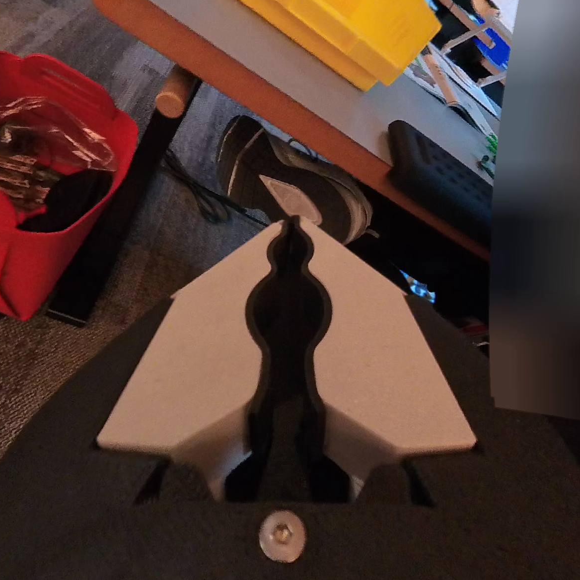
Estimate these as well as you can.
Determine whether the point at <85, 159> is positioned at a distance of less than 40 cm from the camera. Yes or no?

No

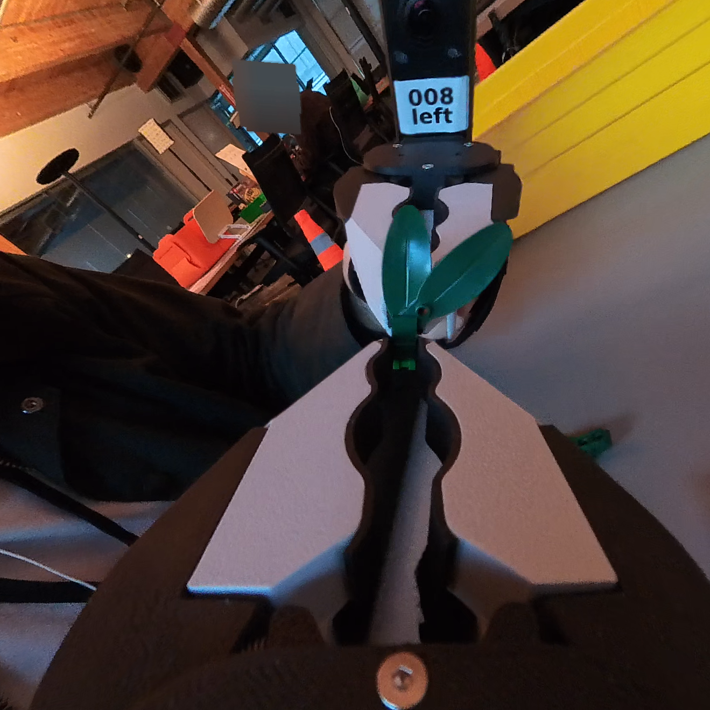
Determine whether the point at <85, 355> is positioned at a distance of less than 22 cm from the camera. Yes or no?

No

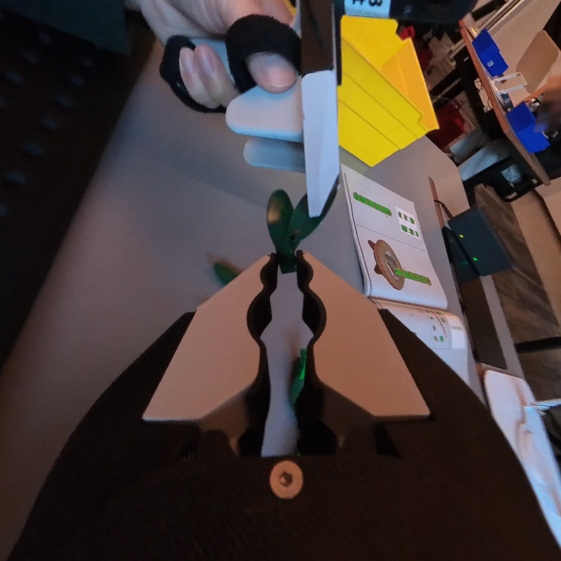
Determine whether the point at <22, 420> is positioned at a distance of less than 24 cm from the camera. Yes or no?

Yes

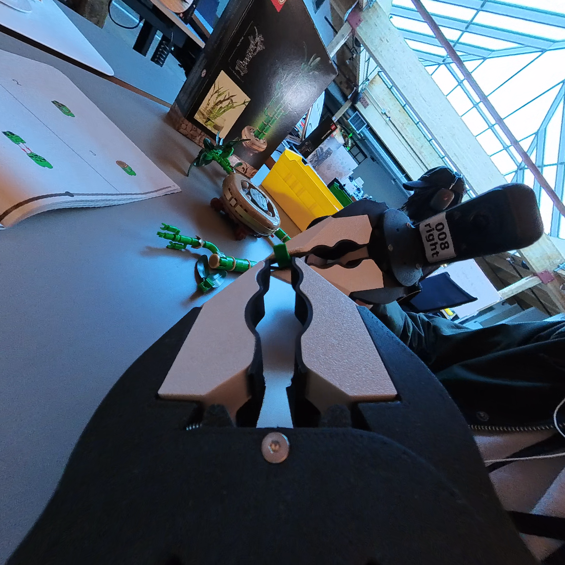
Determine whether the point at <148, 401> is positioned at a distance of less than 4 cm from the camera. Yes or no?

No

